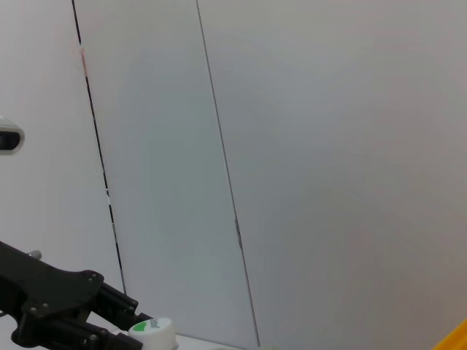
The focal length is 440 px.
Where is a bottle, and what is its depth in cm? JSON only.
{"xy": [155, 335], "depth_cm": 30.7}
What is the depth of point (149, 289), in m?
0.91
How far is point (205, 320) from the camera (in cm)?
78.3
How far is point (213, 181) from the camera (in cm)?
71.6
